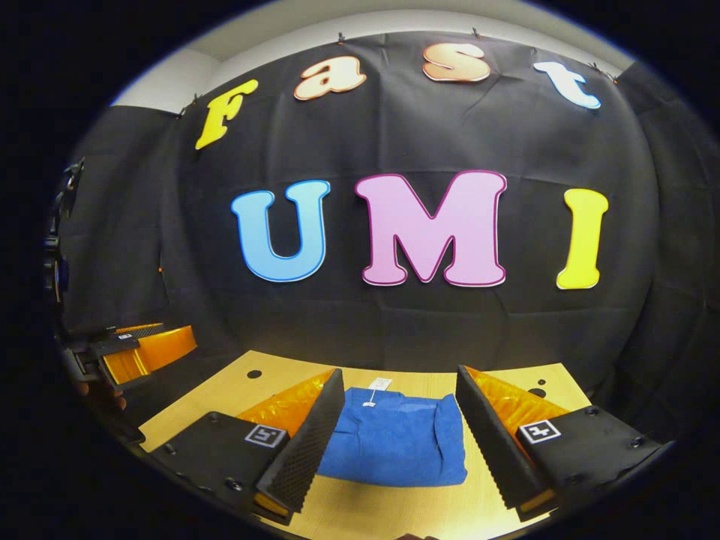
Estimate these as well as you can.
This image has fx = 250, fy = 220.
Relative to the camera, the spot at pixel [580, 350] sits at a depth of 19 in.
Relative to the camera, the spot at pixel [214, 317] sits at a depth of 33 in.
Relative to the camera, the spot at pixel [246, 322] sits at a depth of 32 in.
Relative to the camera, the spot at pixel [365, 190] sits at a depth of 23 in.
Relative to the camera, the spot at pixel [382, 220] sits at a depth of 23 in.
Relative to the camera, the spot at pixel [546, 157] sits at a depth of 16 in.
